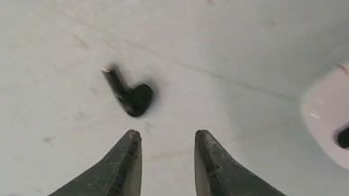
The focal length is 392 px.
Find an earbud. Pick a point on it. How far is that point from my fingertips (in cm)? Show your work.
Where the fingertips would meet: at (166, 137), depth ≈ 14.9 cm
Earbud: at (129, 94), depth ≈ 20.6 cm
Ahead = object depth - fingertip depth = 20.6 - 14.9 = 5.7 cm
Right of the fingertips ≈ -1.9 cm
Down from the fingertips ≈ -1.6 cm
Total distance = sqrt(ahead^2 + right^2 + down^2) = sqrt(5.7^2 + (-1.9)^2 + (-1.6)^2) = 6.2 cm
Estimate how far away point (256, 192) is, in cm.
8.5
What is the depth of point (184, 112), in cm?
21.2
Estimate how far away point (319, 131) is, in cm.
18.8
